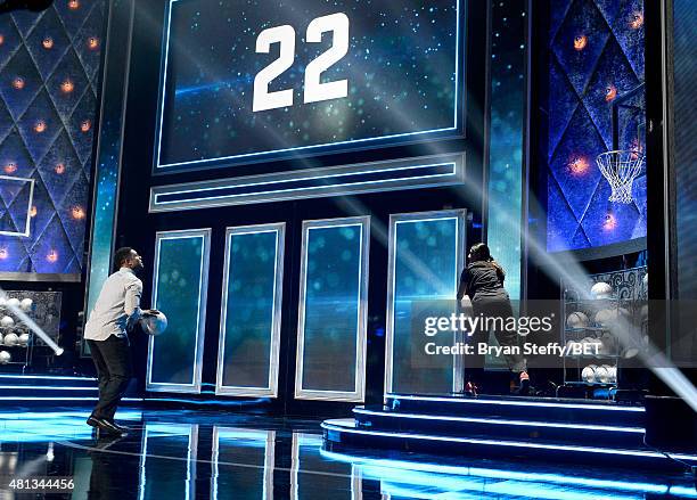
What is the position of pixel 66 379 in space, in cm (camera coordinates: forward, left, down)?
(882, 305, 140)

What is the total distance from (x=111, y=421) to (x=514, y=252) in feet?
13.1

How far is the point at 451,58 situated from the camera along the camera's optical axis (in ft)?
27.4

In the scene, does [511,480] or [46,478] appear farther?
[511,480]

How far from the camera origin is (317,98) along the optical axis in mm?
9188

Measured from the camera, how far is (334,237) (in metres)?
8.85

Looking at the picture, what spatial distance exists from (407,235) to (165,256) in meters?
3.30

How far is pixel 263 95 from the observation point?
9.58 meters

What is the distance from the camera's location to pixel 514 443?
4848mm

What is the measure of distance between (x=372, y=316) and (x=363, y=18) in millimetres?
3287

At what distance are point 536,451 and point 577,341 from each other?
9.38 feet

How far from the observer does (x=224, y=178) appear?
31.8 feet

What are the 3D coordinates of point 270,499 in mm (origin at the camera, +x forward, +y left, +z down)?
(3109, 297, 951)

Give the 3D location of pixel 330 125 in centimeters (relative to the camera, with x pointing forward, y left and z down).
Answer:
(905, 20, -138)

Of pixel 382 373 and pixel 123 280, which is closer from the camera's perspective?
pixel 123 280

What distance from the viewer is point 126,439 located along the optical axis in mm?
5324

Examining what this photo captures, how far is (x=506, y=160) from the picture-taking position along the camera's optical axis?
308 inches

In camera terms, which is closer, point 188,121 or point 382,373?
point 382,373

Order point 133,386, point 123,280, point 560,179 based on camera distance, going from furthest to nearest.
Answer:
point 133,386, point 560,179, point 123,280

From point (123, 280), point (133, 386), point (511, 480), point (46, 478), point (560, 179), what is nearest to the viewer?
point (46, 478)

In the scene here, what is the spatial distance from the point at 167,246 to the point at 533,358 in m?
4.75

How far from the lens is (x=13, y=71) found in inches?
432

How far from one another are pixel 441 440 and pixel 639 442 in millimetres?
1182
